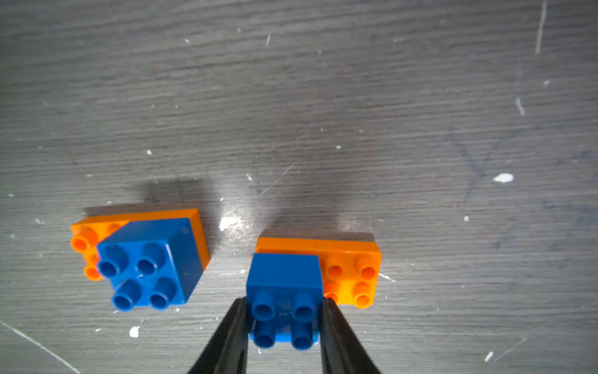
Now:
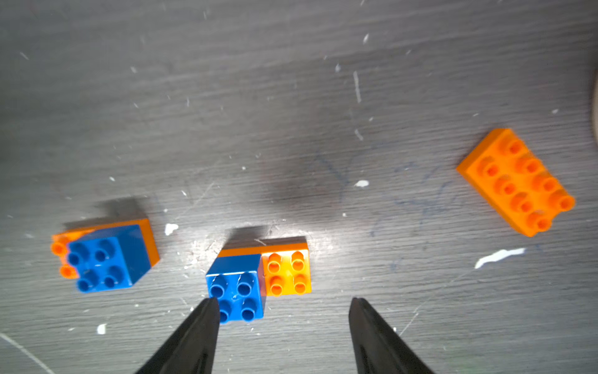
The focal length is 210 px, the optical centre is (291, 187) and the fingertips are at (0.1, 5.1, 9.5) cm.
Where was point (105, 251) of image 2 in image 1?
[152, 260]
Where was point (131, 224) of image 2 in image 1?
[178, 218]
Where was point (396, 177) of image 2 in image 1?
[555, 172]
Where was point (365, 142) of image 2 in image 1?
[527, 119]
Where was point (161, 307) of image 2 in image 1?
[208, 314]
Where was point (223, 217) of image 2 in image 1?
[299, 212]
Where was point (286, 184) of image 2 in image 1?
[395, 174]
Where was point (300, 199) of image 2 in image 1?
[410, 195]
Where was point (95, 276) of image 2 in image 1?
[136, 289]
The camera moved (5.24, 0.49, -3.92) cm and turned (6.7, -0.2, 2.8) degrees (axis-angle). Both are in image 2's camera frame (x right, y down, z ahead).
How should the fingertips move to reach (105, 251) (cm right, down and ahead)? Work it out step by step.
In image 1: (152, 260)
Lens distortion: small
With the camera's turn undone = (152, 260) rotated by (-6.7, 0.2, -2.8) degrees = (150, 296)
Disparity in x = 150 - 105 = 45 px
Pixels from centre = 150 - 291 = -141 px
Depth = (focal length × move right - pixels from centre × move ahead) / disparity = (210 × 5.24 - (-141) × (-3.92)) / 45 = (1100.4 - 552.72) / 45 = 547.68 / 45 = 12.2 cm
Right of the camera ≈ -10.8 cm
Down from the camera ≈ 3.4 cm
Offset = (right, down, depth) - fingertips = (-10.8, 3.4, 12.2) - (0.1, 5.1, 9.5) = (-10.9, -1.7, 2.7) cm
Between the fingers? no
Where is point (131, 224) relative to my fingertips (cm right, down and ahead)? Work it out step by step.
In image 1: (178, 218)
Lens distortion: small
With the camera's turn undone = (178, 218) rotated by (-6.7, 0.2, -2.8) degrees = (178, 249)
Disparity in x = 178 - 131 = 47 px
Pixels from centre = 178 - 291 = -113 px
Depth = (focal length × move right - pixels from centre × move ahead) / disparity = (210 × 5.24 - (-113) × (-3.92)) / 47 = (1100.4 - 442.96) / 47 = 657.44 / 47 = 14.0 cm
Right of the camera ≈ -10.7 cm
Down from the camera ≈ 2.3 cm
Offset = (right, down, depth) - fingertips = (-10.7, 2.3, 14.0) - (0.1, 5.1, 9.5) = (-10.8, -2.8, 4.5) cm
Between the fingers? no
